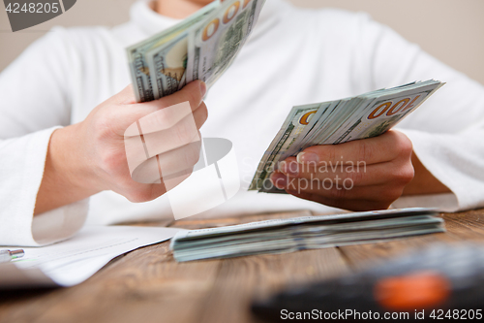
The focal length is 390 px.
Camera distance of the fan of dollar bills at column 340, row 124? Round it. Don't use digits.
twenty-seven centimetres

